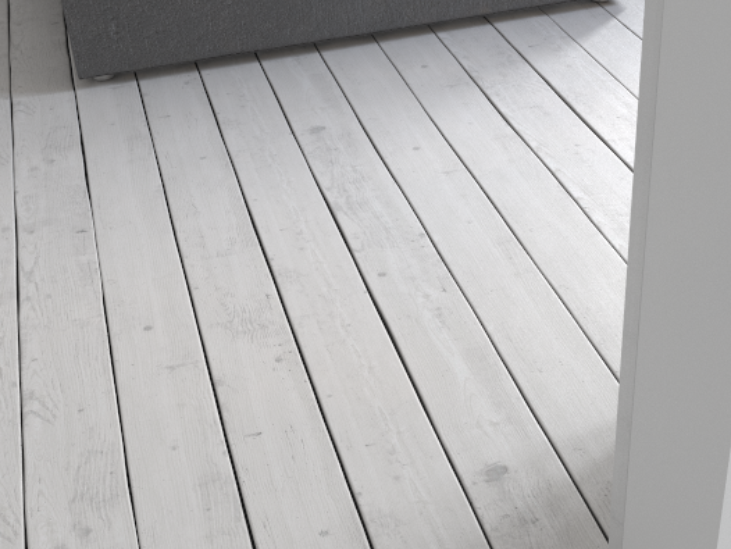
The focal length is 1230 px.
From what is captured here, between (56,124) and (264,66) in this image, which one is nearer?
(56,124)

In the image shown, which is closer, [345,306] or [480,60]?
[345,306]

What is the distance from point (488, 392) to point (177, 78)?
1.69m

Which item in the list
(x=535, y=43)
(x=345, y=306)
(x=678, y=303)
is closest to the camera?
(x=678, y=303)

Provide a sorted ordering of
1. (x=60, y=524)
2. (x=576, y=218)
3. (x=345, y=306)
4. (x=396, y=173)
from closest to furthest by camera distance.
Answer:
(x=60, y=524)
(x=345, y=306)
(x=576, y=218)
(x=396, y=173)

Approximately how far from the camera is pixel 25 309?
8.27 ft

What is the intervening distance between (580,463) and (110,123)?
177 cm

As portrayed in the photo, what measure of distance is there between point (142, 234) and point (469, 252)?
73 centimetres

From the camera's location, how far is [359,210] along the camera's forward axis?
2779 mm

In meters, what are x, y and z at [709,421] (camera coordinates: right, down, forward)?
(0.36, 0.16, 1.30)

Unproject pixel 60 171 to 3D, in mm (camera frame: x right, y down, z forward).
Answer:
(-748, -251, 3044)

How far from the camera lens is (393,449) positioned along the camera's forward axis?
2.07 m

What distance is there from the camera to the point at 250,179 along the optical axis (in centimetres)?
294

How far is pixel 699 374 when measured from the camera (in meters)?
1.30

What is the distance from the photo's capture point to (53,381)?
2299 mm

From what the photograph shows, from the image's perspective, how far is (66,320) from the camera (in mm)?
2475

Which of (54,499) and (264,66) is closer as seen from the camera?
(54,499)

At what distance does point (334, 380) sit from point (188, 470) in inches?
13.2

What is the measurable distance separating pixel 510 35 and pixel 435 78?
348 mm

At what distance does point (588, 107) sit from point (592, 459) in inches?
53.4

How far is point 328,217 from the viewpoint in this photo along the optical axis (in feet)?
9.07

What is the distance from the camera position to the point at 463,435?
6.85 ft

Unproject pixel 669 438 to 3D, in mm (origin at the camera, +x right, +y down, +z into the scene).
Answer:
(350, 189, 1410)
